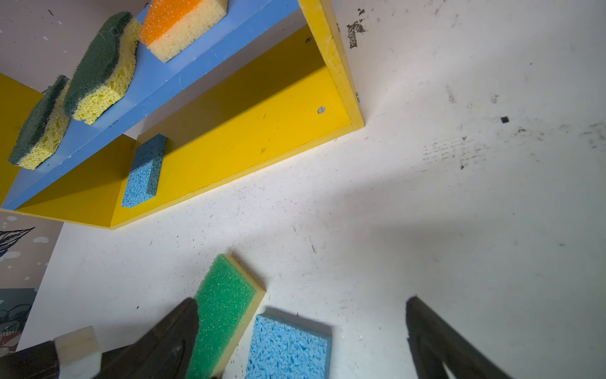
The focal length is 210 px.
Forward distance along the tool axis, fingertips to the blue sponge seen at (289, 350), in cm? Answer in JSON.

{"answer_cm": 4.2}

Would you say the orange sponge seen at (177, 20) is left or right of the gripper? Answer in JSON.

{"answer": "left"}

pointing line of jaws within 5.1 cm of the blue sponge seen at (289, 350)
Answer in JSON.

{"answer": false}

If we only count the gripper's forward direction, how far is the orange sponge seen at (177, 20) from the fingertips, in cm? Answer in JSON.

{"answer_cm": 12.3}

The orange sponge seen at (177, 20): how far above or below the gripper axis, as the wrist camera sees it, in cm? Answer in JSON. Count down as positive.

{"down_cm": -11.7}

